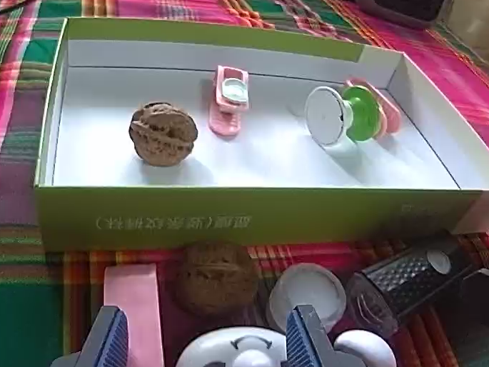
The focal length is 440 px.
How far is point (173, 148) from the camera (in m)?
0.202
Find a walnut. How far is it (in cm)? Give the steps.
Location: (162, 133)
Edges: (129, 127), (194, 143)
Size in pixels = sqrt((194 - 129)**2 + (143 - 127)**2) = 67 px
Actual size ~ 3.1 cm
Depth = focal length * actual size / size in pixels = 440 * 3.1 / 67 = 20.4 cm
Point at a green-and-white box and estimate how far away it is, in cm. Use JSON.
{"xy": [264, 213], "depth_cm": 17.0}
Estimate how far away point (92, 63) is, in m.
0.261
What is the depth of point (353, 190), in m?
0.169
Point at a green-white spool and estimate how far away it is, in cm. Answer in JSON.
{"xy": [339, 115], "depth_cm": 22.7}
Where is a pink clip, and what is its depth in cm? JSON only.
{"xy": [230, 99], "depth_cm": 22.3}
